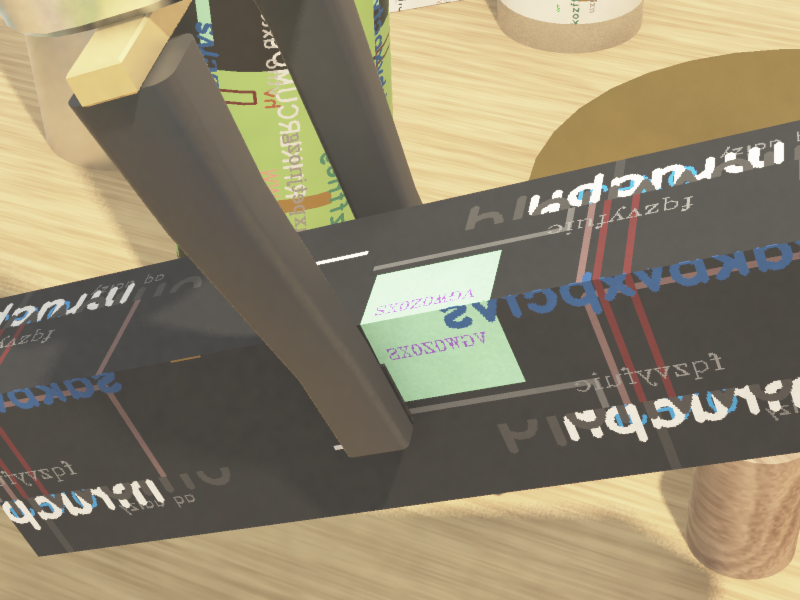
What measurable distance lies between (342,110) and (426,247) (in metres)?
0.034

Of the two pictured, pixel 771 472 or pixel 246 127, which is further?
pixel 246 127

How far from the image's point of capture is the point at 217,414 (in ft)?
0.967

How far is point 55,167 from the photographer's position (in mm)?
609

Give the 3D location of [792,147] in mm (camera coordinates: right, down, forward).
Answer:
(71, -28, 263)

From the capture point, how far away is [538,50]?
0.676 meters

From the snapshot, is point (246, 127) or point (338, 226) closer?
point (338, 226)

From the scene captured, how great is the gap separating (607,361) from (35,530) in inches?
5.62

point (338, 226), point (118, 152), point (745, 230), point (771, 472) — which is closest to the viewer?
point (118, 152)

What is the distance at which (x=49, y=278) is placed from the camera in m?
0.549

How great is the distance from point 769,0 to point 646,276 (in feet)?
1.630

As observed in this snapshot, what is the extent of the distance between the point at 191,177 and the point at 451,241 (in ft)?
0.231

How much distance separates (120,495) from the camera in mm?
317

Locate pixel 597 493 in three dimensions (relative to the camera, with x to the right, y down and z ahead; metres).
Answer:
(0.061, 0.060, 0.453)

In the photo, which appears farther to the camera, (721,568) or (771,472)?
(721,568)

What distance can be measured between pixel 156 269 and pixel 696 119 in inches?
13.31

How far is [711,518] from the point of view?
0.416 metres

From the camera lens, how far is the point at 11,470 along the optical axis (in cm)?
31.9

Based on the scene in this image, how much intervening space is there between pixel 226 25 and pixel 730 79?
279mm

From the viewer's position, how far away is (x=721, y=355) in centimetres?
26.0

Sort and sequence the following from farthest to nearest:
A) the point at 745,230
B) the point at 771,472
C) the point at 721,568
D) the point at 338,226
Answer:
1. the point at 721,568
2. the point at 771,472
3. the point at 338,226
4. the point at 745,230

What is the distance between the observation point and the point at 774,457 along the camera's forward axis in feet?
1.301

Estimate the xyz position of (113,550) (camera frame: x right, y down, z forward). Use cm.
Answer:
(-8.7, 7.6, 44.0)
